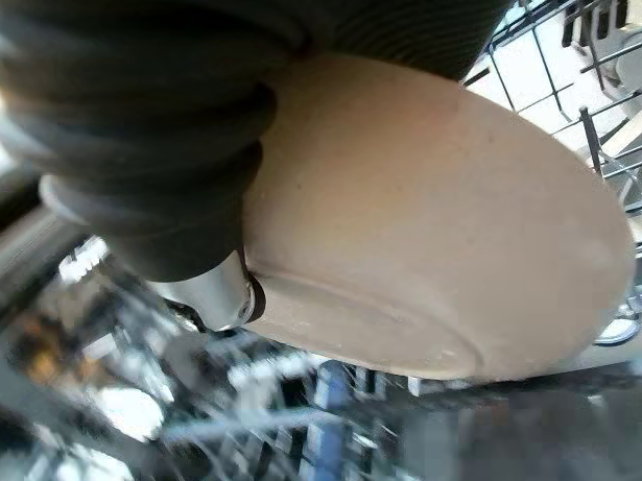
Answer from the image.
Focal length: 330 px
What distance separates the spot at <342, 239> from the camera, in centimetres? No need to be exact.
Maybe 10 cm.
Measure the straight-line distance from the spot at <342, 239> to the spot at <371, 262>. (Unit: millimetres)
Roughly 11 mm in a straight line.
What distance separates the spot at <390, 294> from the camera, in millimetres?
Depth: 107 mm.
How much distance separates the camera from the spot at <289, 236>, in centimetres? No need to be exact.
Somewhere near 10 cm.
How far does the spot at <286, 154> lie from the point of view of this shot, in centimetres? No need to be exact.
9 cm, roughly.
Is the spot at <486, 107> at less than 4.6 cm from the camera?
No.
